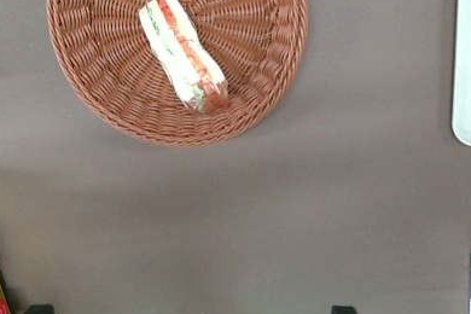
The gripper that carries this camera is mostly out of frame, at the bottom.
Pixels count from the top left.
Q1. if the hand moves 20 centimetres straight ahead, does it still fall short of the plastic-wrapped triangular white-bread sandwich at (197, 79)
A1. yes

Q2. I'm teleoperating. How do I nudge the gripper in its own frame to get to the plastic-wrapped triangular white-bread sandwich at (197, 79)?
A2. 2.1 centimetres left, 8.4 centimetres up, 33.5 centimetres forward

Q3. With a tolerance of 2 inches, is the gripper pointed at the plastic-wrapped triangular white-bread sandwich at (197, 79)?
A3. no

